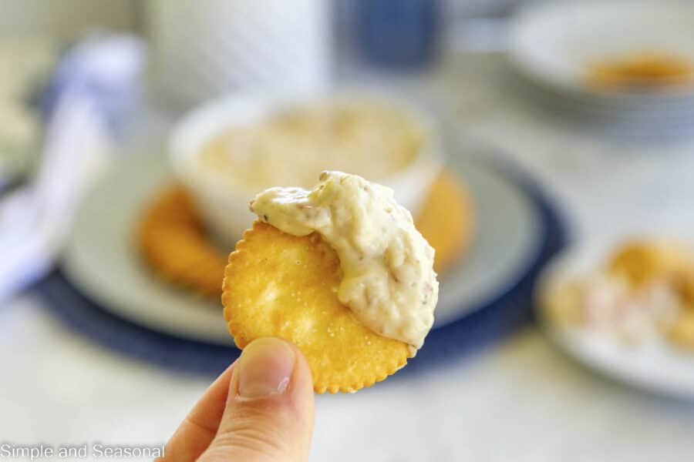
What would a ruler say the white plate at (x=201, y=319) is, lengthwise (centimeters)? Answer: I'd guess 27.3 cm.
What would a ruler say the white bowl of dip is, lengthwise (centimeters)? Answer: I'd guess 15.9 cm.
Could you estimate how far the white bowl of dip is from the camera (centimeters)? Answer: Depth: 81.5 cm.
